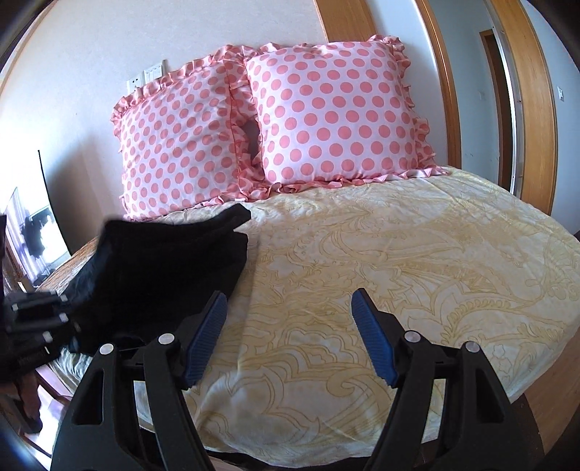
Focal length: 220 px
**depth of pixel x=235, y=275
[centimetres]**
21.0 cm

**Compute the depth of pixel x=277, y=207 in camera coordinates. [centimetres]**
39.8 cm

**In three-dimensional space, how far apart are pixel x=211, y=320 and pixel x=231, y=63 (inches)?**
25.5 in

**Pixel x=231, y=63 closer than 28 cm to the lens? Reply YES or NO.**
NO

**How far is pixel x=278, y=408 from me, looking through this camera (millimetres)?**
97 mm

